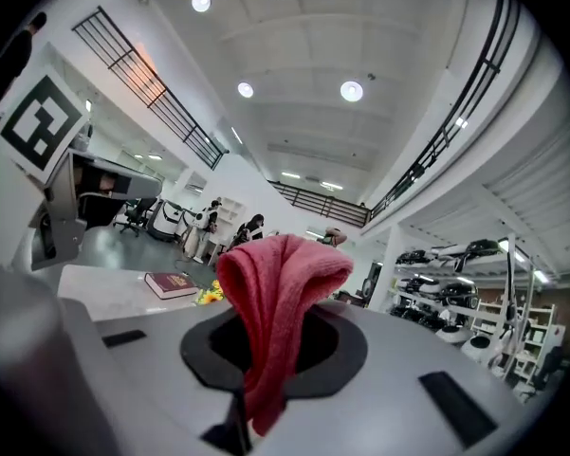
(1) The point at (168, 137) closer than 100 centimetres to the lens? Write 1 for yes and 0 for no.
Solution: 0
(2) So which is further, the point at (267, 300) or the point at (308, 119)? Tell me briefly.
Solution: It would be the point at (308, 119).
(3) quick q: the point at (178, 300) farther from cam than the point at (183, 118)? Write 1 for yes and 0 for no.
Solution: 0
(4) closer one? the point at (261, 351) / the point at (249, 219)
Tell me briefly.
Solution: Looks like the point at (261, 351).
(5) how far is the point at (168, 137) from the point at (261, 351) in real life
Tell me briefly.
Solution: 460 centimetres or so.
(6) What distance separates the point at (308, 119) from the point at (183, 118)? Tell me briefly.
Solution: It's about 396 centimetres.
